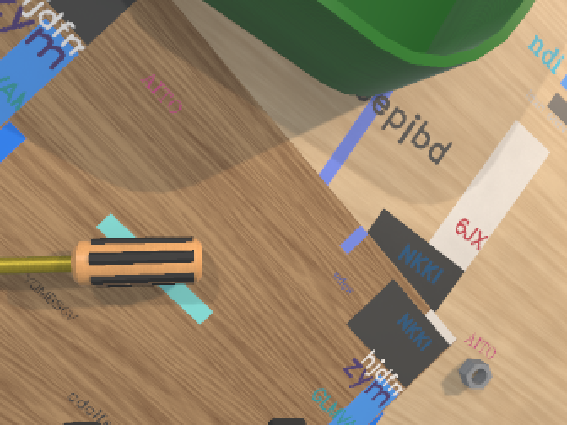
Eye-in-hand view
Work out how far the screwdriver at x=112, y=262 is from the spot at pixel x=44, y=353. Use cm. -> approx. 8.2 centimeters
Depth-wise, the screwdriver at x=112, y=262 or the nut at x=481, y=373: which comes first? -> the screwdriver
Find the depth of the spot at pixel x=98, y=29. Use cm. -> approx. 25.2 centimeters
If you measured straight from the nut at x=481, y=373 to the spot at pixel x=91, y=380 with a ruler, what would you get, in cm? -> approx. 27.7 centimeters
